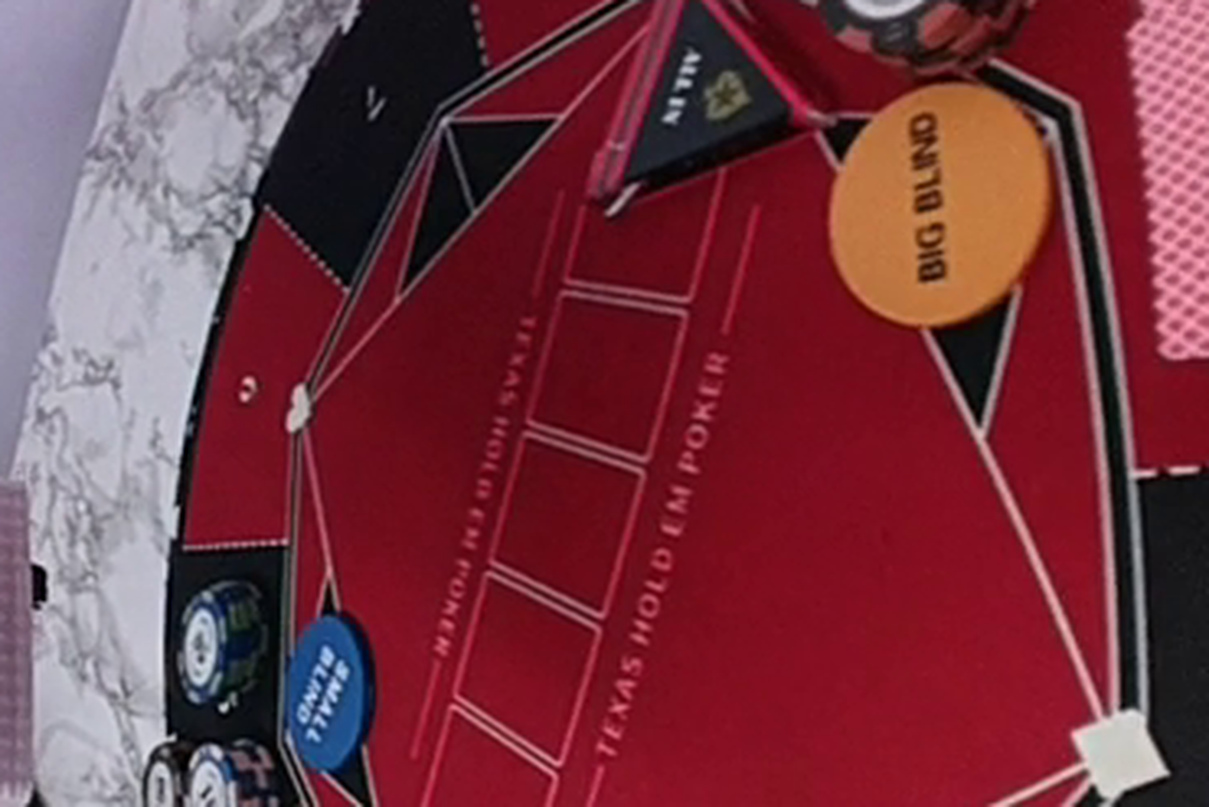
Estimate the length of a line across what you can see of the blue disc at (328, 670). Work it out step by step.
True size ≈ 4.8 cm
Opposite edges: (328, 615), (328, 772)
Size in the image = 772 - 615 = 157 px
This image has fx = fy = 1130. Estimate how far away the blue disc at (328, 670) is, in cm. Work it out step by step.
Distance from the camera = focal length · true size / size in the image = 1130 · 4.8 / 157 = 34.5 cm
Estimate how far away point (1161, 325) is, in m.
0.16
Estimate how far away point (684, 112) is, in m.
0.25
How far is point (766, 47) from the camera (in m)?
0.23
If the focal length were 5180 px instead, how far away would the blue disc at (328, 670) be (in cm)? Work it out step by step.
Distance from the camera = focal length · true size / size in the image = 5180 · 4.8 / 157 = 158.4 cm
